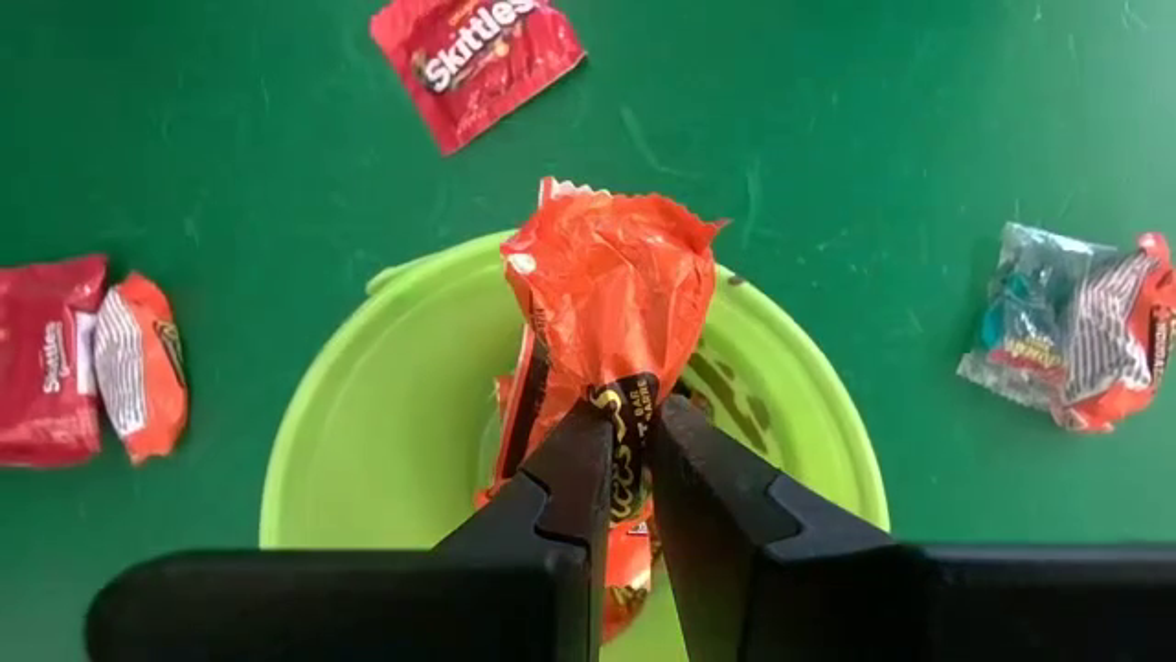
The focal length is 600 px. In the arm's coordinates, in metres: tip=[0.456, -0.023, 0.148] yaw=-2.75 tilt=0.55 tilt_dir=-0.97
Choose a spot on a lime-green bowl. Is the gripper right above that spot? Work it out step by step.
Lime-green bowl: at (370, 462)
Going straight down, the gripper lands at: (655, 433)
Offset right in the picture ≈ -0.082 m
Offset up in the picture ≈ -0.009 m
Picture right, in the arm's axes = (cos(yaw), sin(yaw)) = (cos(-2.75), sin(-2.75)) = (-0.924, -0.382)
Picture up, in the arm's axes = (-sin(yaw), cos(yaw)) = (0.382, -0.924)
Move = offset right × picture right + offset up × picture up = -0.082 × (-0.924, -0.382) + (-0.009) × (0.382, -0.924) = (0.072, 0.040) m
Target = tip + move = (0.456, -0.023) + (0.072, 0.040) = (0.528, 0.017) m
Distance to move = √(0.072² + 0.040²) = 0.082 m
Lined up (within 0.02 m)? 0.082 ≥ 0.02, so no
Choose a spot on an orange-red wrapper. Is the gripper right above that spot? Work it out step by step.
Orange-red wrapper: at (616, 296)
Going straight down, the gripper lands at: (655, 433)
Offset right in the picture ≈ -0.004 m
Offset up in the picture ≈ 0.022 m
Picture right, in the arm's axes = (cos(yaw), sin(yaw)) = (cos(-2.75), sin(-2.75)) = (-0.924, -0.382)
Picture up, in the arm's axes = (-sin(yaw), cos(yaw)) = (0.382, -0.924)
Move = offset right × picture right + offset up × picture up = -0.004 × (-0.924, -0.382) + 0.022 × (0.382, -0.924) = (0.012, -0.019) m
Target = tip + move = (0.456, -0.023) + (0.012, -0.019) = (0.468, -0.042) m
Distance to move = √(0.012² + (-0.019)²) = 0.022 m
Lined up (within 0.02 m)? 0.022 ≥ 0.02, so no
